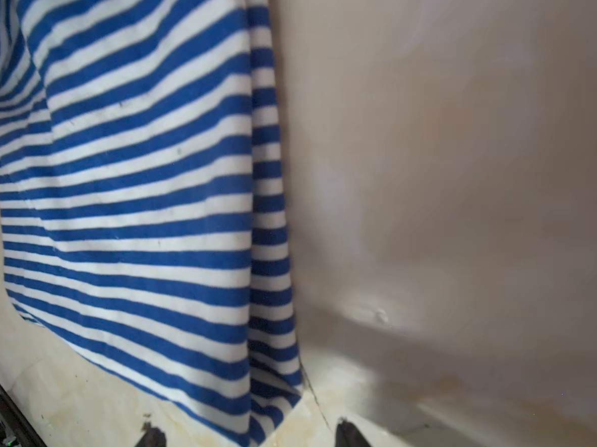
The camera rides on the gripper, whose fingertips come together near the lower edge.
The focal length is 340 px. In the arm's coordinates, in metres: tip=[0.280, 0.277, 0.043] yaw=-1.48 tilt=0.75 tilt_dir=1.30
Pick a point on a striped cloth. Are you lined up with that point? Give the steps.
Striped cloth: pixel (116, 60)
Where the gripper would land if lowered straight down: (296, 398)
Error right in the image ≈ -0.058 m
Error up in the image ≈ 0.103 m
Image right, in the arm's axes = (cos(yaw), sin(yaw)) = (cos(-1.48), sin(-1.48)) = (0.091, -0.996)
Image up, in the arm's axes = (-sin(yaw), cos(yaw)) = (0.996, 0.091)
Move = error right × image right + error up × image up = -0.058 × (0.091, -0.996) + 0.103 × (0.996, 0.091) = (0.097, 0.067) m
Goal = tip + move = (0.280, 0.277) + (0.097, 0.067) = (0.377, 0.344) m
Distance to move = √(0.097² + 0.067²) = 0.118 m
Lined up (within 0.02 m)? 0.118 ≥ 0.02, so no
